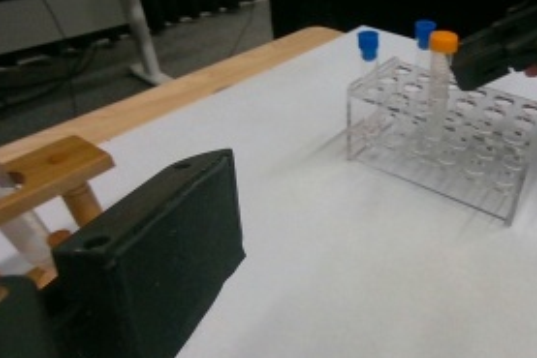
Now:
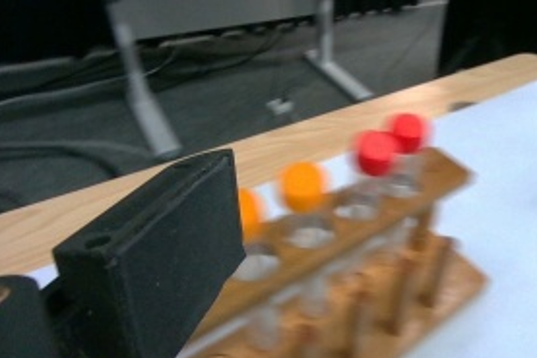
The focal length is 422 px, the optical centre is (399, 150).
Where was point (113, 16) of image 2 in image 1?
out of view
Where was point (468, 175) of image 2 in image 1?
[103, 159]
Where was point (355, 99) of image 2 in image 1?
hidden
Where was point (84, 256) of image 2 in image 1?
on the gripper
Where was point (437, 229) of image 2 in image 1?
hidden
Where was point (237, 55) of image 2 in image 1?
[42, 83]
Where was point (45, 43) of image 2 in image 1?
out of view
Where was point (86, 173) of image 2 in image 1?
out of view
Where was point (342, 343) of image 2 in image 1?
out of view
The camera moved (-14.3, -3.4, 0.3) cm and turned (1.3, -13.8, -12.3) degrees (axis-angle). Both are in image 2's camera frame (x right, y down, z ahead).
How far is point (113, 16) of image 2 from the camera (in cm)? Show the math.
In image 1: out of view, so can't triangulate
Estimated depth ≈ 129.1 cm
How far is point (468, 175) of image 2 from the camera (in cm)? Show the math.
In image 1: (103, 159)
Lens distortion: small
With the camera's turn undone = (103, 159) rotated by (-1.3, 13.8, 12.3) degrees = (238, 121)
Parallax in x = 238 − 468 = -230 px
Pixels from centre = 238 − 399 = -161 px
Depth = (focal length × move right − pixels from centre × move ahead) ÷ parallax = (422 × (-14.3) − (-161) × 0.3) ÷ (-230) = (-6034.6 − (-48.3)) ÷ (-230) = -5986.3 ÷ (-230) = 26.0 cm
